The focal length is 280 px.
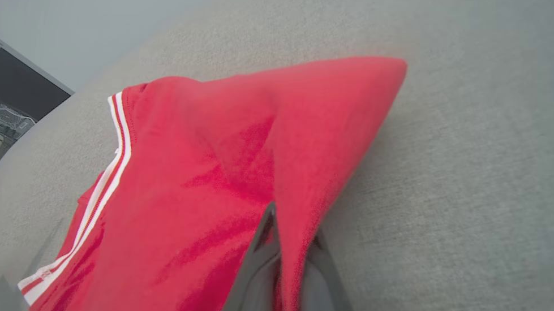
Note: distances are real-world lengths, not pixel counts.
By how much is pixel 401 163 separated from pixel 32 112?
62.40 inches

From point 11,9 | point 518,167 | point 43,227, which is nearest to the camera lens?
point 518,167

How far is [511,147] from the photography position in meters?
0.106

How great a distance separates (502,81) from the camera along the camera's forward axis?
11.9cm

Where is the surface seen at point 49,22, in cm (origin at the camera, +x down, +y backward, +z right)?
(-33.1, -68.7, -56.5)

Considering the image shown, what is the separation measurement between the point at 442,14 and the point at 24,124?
160.3 cm

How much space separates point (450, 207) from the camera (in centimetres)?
10.8

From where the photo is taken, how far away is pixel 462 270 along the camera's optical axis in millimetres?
98

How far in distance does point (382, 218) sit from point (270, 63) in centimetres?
13.9

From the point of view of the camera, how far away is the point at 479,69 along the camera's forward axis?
0.126 m

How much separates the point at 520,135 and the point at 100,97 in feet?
1.400

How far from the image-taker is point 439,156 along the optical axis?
0.384 ft

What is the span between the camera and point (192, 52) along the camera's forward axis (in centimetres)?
29.4

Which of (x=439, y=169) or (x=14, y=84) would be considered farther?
(x=14, y=84)

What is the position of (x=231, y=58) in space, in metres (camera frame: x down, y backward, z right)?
(-0.083, -0.242, -0.039)

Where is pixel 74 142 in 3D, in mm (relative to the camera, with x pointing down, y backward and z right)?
(-15, -331, -239)

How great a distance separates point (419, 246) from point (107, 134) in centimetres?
29.9

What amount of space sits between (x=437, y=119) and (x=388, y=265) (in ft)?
0.225

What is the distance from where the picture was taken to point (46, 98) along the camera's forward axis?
4.262 feet

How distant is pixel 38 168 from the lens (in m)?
0.352

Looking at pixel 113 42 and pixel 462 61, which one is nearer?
pixel 462 61

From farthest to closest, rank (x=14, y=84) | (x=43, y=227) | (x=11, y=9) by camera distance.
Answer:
(x=14, y=84)
(x=11, y=9)
(x=43, y=227)

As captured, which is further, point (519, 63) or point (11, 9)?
point (11, 9)
